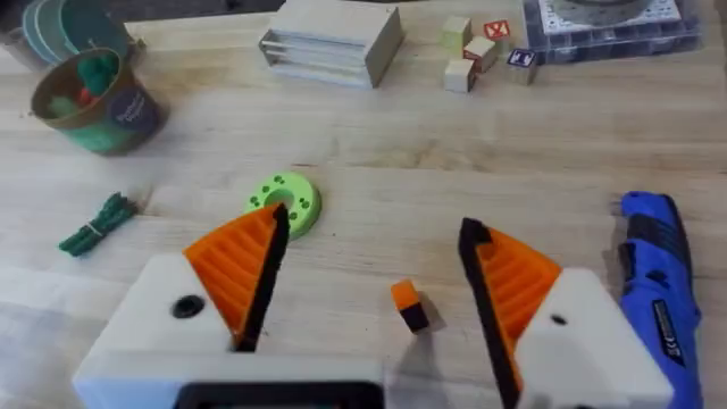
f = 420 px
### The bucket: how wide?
11.8 centimetres

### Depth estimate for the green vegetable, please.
53.5 centimetres

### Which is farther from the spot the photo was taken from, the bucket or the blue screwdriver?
the bucket

